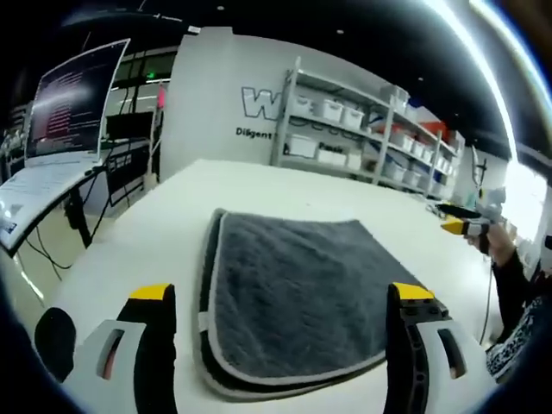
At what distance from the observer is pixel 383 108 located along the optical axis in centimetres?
217.9

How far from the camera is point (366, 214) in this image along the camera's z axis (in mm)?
582

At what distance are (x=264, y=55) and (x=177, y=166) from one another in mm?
2149

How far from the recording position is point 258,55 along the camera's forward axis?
2.022 meters

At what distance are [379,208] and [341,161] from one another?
6.768ft

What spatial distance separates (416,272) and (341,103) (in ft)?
9.556

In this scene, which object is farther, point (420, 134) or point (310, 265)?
point (420, 134)

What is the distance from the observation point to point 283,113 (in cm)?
238.4

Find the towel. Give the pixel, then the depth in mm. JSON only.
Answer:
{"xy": [297, 289], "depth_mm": 221}

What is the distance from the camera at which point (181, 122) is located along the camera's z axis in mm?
2175

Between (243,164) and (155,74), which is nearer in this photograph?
(243,164)

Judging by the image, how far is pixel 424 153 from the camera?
2.516m

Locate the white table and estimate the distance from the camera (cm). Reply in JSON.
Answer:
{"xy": [130, 250], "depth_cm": 21.4}

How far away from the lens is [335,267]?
275 mm

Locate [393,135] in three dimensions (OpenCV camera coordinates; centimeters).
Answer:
(199.8, -123.7, 256.1)

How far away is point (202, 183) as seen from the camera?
0.577 meters

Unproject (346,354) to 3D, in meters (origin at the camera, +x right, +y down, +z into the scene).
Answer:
(0.067, 0.148, 0.129)

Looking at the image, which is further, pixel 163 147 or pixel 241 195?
pixel 163 147

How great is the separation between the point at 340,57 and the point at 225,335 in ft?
11.411
